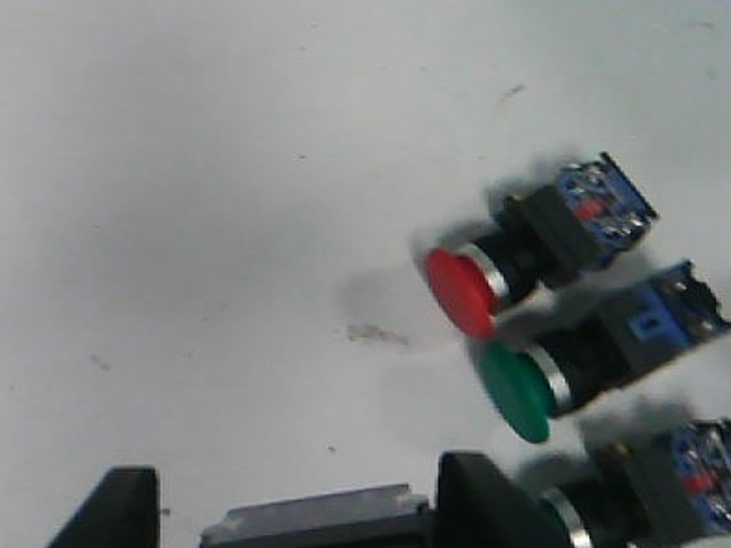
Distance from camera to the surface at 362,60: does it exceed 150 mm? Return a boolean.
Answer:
True
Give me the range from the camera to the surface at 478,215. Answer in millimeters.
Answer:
I'd estimate 350 mm.
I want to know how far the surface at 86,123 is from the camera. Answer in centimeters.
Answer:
Roughly 36.2 cm from the viewpoint.
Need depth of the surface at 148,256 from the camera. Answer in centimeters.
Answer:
That's 35.0 cm.
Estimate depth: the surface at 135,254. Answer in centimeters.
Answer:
Looks like 35.0 cm.
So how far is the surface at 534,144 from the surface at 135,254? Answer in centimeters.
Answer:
That's roughly 16.0 cm.
